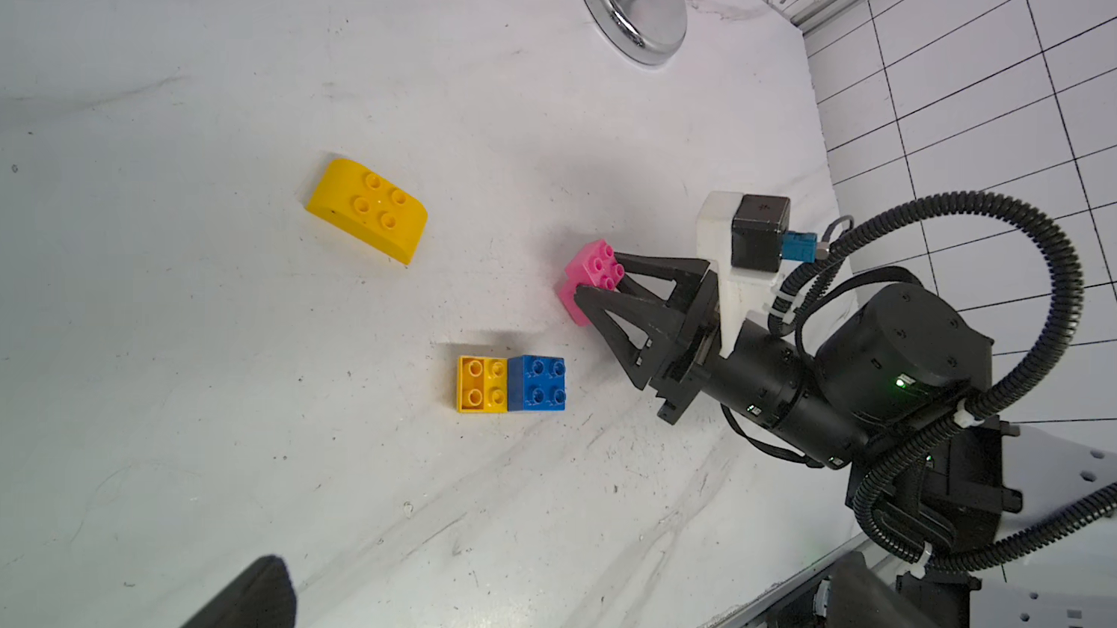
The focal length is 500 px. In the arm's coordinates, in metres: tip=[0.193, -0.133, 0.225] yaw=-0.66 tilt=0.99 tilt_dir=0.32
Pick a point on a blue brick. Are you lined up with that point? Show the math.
Blue brick: pixel (537, 372)
Where the gripper would land if lowered straight down: (289, 511)
Gap right in the image: about 0.119 m
Gap up in the image: about 0.071 m
Image right, in the arm's axes = (cos(yaw), sin(yaw)) = (cos(-0.66), sin(-0.66)) = (0.790, -0.613)
Image up, in the arm's axes = (-sin(yaw), cos(yaw)) = (0.613, 0.790)
Move = gap right * image right + gap up * image up = 0.119 * (0.790, -0.613) + 0.071 * (0.613, 0.790) = (0.138, -0.017) m
Goal = tip + move = (0.193, -0.133) + (0.138, -0.017) = (0.331, -0.150) m
Length of the move = sqrt(0.138^2 + (-0.017)^2) = 0.139 m
Lined up (within 0.02 m)? 0.139 >= 0.02, so no
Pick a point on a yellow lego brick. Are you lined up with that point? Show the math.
Yellow lego brick: pixel (357, 200)
Where the gripper would land if lowered straight down: (289, 511)
Gap right in the image: about 0.007 m
Gap up in the image: about 0.152 m
Image right, in the arm's axes = (cos(yaw), sin(yaw)) = (cos(-0.66), sin(-0.66)) = (0.790, -0.613)
Image up, in the arm's axes = (-sin(yaw), cos(yaw)) = (0.613, 0.790)
Move = gap right * image right + gap up * image up = 0.007 * (0.790, -0.613) + 0.152 * (0.613, 0.790) = (0.099, 0.116) m
Goal = tip + move = (0.193, -0.133) + (0.099, 0.116) = (0.292, -0.017) m
Length of the move = sqrt(0.099^2 + 0.116^2) = 0.153 m
Lined up (within 0.02 m)? 0.153 >= 0.02, so no
